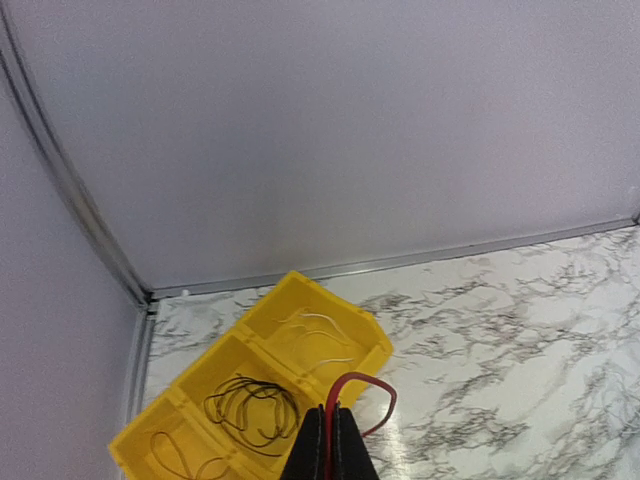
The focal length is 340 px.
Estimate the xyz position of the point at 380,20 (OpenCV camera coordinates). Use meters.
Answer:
(0.061, -0.255, 0.320)

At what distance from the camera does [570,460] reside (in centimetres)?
30.9

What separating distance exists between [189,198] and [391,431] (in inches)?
16.83

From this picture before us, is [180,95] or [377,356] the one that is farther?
[377,356]

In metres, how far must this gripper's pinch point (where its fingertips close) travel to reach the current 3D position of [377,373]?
0.38

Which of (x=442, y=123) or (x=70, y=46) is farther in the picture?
(x=442, y=123)

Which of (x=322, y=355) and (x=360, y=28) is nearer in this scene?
(x=360, y=28)

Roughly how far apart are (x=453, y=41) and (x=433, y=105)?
91 mm

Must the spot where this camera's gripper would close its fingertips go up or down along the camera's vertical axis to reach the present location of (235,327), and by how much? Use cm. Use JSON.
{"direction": "down", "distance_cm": 5.4}

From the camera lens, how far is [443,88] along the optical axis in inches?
15.20

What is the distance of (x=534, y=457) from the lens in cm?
32.6

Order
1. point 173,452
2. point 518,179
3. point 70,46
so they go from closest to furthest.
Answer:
point 70,46 → point 173,452 → point 518,179

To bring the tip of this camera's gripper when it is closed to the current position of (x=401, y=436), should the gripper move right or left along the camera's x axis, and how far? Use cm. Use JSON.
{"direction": "right", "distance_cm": 9.6}

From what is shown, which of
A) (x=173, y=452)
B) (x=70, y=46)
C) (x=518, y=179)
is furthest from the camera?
(x=518, y=179)

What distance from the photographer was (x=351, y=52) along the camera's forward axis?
1.134 ft

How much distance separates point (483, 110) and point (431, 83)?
3.68 inches

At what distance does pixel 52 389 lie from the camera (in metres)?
0.31

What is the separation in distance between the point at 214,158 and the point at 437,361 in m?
0.42

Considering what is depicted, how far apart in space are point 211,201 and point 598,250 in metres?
0.75

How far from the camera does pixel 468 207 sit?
0.54 metres

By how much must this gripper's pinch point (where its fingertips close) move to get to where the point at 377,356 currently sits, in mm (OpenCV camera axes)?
(67, 92, 333)

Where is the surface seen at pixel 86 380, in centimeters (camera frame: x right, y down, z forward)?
(-35.8, 20.0, 38.9)

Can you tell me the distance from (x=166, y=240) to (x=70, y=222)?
0.543ft

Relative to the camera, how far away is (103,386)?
0.43 metres

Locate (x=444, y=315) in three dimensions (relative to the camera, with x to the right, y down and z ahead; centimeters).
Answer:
(18.6, 10.8, 50.1)

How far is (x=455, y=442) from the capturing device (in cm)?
36.3

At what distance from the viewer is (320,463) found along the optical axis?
0.07 m
